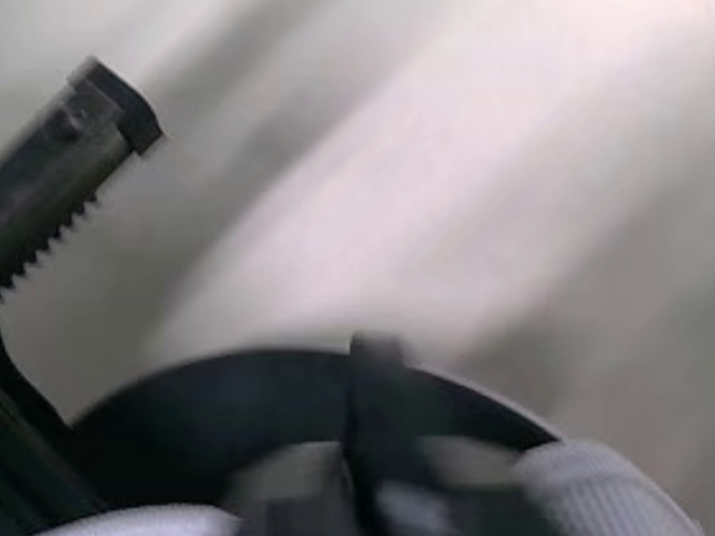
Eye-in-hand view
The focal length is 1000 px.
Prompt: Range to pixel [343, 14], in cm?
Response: 20.9 centimeters

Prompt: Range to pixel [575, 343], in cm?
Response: 15.6 centimeters

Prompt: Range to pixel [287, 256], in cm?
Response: 18.6 centimeters

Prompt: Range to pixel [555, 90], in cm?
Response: 17.9 centimeters

